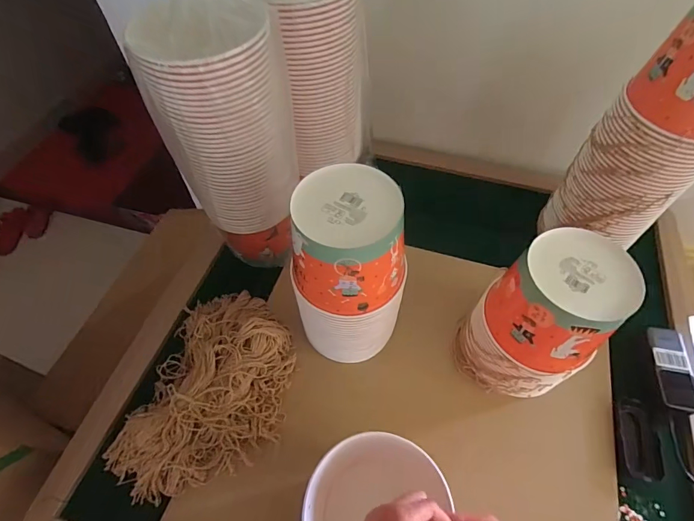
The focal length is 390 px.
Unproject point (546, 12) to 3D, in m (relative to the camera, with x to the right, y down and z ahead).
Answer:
(0.402, -0.499, 0.780)

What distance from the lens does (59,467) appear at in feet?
1.812

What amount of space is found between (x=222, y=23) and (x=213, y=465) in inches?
22.55

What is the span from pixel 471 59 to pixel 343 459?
82.9 centimetres

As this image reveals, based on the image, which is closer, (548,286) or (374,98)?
(548,286)

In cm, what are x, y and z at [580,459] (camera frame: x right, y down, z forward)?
(34.5, 29.4, 57.1)

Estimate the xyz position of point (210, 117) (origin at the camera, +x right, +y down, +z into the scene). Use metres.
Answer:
(-0.158, -0.165, 0.447)

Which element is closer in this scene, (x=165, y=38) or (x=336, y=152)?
(x=165, y=38)

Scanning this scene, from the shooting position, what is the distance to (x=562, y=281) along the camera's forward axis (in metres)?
0.458

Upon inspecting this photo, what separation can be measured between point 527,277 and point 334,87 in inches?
15.38

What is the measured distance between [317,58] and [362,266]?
0.320m

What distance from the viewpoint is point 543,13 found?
0.782 meters

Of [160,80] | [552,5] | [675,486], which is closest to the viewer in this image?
[160,80]

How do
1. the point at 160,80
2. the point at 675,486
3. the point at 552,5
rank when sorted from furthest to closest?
1. the point at 552,5
2. the point at 675,486
3. the point at 160,80

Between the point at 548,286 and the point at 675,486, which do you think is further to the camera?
the point at 675,486

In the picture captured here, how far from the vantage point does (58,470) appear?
55.1cm

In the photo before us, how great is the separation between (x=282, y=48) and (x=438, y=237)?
547mm

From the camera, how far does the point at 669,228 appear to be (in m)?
0.769

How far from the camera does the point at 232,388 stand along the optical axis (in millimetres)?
574

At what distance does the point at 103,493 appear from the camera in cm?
56.0

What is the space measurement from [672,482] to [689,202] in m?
0.897

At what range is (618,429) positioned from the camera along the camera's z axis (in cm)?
58.0

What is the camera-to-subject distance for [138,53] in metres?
0.411
